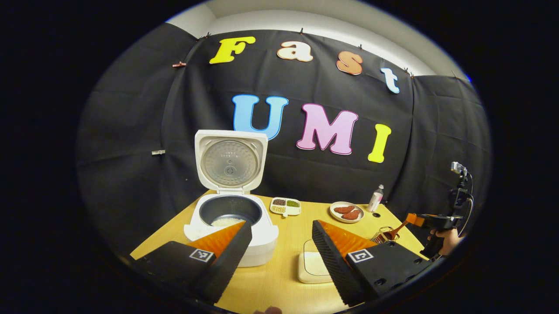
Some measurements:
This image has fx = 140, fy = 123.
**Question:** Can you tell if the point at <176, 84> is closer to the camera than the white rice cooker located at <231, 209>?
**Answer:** Nope

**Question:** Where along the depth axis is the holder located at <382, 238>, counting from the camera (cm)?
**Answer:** 36

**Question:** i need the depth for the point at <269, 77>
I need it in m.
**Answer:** 0.71

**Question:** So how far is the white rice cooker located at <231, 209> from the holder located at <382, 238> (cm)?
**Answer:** 63

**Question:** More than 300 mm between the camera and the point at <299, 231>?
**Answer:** Yep

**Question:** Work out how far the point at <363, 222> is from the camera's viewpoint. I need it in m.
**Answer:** 0.58

